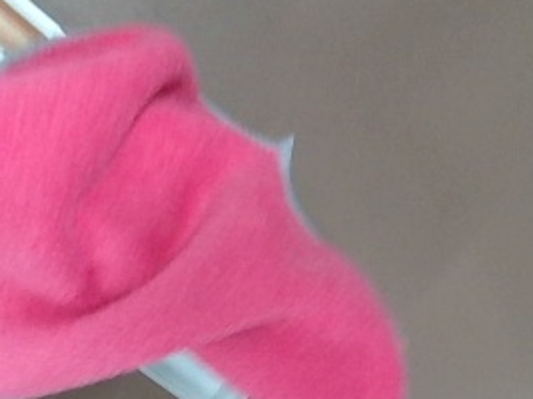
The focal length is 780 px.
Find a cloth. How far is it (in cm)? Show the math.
Position in the image: (64, 226)
Edges: (99, 380), (175, 36)
Size in pixels = sqrt((175 - 99)^2 + (380 - 36)^2) = 352 px
Real size ≈ 11.4 cm
Distance = focal length * real size / size in pixels = 780 * 11.4 / 352 = 25.3 cm
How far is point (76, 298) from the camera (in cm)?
23.9
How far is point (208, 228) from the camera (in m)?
0.249
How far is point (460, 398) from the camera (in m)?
0.458
